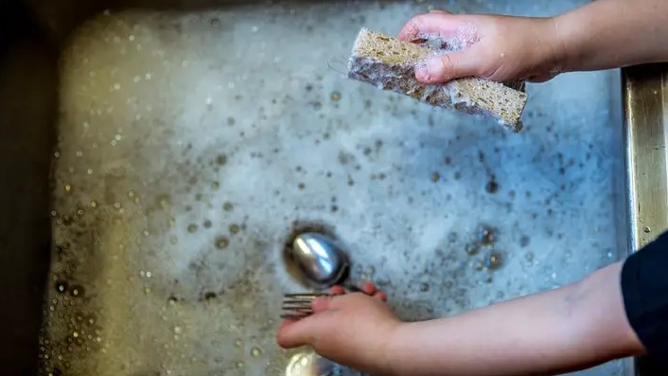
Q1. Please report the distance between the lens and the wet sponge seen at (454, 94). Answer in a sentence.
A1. It's roughly 57.3 cm from the lens.

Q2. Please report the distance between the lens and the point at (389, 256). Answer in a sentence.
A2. It's roughly 68.1 cm from the lens.

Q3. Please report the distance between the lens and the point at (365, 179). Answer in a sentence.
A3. It's roughly 69.6 cm from the lens.

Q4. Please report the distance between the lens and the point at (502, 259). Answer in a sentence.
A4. It's roughly 67.3 cm from the lens.

